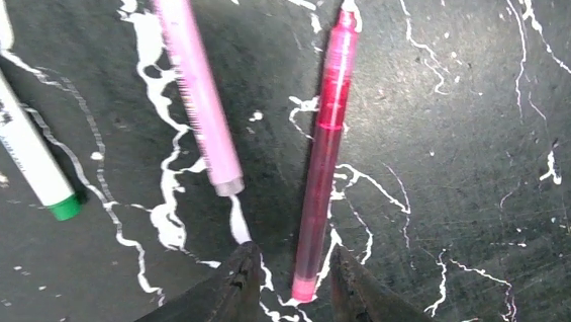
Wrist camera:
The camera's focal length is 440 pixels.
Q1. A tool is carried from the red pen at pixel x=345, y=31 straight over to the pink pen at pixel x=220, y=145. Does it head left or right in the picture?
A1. left

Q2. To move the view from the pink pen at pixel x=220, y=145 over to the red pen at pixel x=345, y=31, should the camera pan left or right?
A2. right

